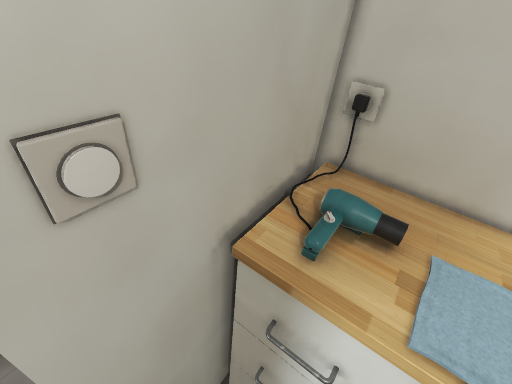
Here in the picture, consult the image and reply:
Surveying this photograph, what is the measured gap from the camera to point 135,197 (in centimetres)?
31.2

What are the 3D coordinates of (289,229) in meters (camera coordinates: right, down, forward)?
(0.072, 0.080, 0.548)

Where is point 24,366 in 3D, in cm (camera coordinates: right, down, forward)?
(-25.7, 19.4, 28.4)

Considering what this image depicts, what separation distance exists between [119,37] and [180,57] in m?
0.069

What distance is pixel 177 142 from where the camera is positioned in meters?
0.330

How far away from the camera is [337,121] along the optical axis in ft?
2.401

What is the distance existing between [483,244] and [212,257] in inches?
23.36

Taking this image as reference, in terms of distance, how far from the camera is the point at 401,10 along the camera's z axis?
0.545m

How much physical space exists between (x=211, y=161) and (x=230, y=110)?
8.3cm

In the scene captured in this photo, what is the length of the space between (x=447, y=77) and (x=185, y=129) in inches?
22.49

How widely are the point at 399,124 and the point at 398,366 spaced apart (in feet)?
1.721

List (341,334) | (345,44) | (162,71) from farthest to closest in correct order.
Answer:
1. (345,44)
2. (341,334)
3. (162,71)

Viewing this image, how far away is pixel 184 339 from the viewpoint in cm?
59.4

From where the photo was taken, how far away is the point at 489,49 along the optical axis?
49.5 centimetres

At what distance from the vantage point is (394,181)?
0.712 m

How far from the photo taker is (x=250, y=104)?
42.4 cm

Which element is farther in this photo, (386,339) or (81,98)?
(386,339)

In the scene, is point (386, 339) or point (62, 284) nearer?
point (62, 284)

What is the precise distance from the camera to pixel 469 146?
579mm

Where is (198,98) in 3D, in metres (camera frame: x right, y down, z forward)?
(-0.074, -0.120, 0.328)

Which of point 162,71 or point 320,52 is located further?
point 320,52

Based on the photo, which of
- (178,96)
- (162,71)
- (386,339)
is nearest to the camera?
(162,71)

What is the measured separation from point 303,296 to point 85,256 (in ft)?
1.070
